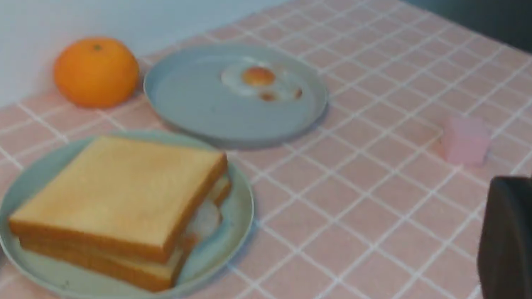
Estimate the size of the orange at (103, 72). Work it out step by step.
Physical size ~ 8.0 cm
Edge pixels: (53, 72), (138, 72)
Apparent size = 138 - 53 = 85 px
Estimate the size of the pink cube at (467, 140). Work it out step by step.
Physical size ~ 4.3 cm
Edge pixels: (442, 138), (489, 143)
Apparent size = sqrt((489 - 442)**2 + (143 - 138)**2) = 47 px
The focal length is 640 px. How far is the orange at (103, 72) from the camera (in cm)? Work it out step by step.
Depth = focal length * physical size / apparent size = 640 * 8.0 / 85 = 60.2 cm
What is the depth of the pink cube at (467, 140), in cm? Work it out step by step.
Depth = focal length * physical size / apparent size = 640 * 4.3 / 47 = 58.6 cm
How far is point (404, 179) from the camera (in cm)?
58.8
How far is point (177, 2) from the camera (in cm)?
73.9
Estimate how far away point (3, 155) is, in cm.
55.2
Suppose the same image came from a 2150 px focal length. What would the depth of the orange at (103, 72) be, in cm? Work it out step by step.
Depth = focal length * physical size / apparent size = 2150 * 8.0 / 85 = 202.4 cm
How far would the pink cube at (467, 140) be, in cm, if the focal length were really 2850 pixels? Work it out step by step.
Depth = focal length * physical size / apparent size = 2850 * 4.3 / 47 = 260.7 cm
